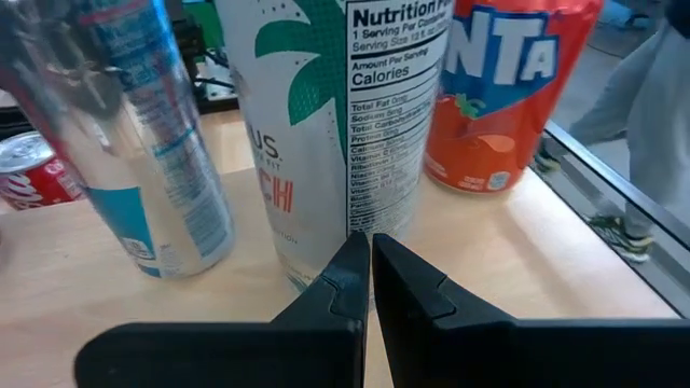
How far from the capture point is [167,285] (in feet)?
0.567

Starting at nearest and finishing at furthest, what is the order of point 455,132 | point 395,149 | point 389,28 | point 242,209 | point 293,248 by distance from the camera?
point 389,28 < point 395,149 < point 293,248 < point 455,132 < point 242,209

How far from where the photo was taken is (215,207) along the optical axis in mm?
162

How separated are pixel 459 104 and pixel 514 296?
9.8cm

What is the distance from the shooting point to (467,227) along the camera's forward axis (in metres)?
0.196

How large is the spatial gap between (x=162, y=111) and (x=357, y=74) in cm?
7.6

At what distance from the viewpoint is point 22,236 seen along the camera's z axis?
0.193m

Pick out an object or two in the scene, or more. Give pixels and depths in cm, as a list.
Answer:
- blue-silver can (140, 129): 11.7 cm
- fanta can (508, 92): 15.9 cm

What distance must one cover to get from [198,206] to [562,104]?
246.1 centimetres

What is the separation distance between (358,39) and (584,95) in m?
2.650

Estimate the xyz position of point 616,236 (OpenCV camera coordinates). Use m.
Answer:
(1.084, 0.184, 1.366)

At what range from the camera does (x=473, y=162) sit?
19.1 cm

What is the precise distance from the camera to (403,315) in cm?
7.1

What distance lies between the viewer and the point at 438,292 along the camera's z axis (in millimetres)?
67

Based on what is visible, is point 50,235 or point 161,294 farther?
point 50,235

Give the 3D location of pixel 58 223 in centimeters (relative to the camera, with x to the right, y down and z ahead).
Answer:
(-16.4, 1.9, 20.0)

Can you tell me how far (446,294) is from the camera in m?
0.067

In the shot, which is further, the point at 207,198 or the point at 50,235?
the point at 50,235
